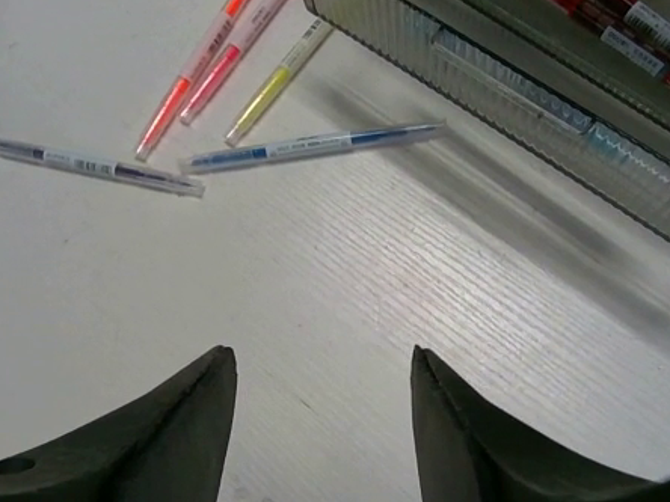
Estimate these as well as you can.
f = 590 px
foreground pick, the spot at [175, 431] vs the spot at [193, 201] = The spot at [175, 431]
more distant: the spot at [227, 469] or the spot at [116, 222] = The spot at [116, 222]
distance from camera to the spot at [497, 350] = 11.6in
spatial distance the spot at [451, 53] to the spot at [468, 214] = 4.1in
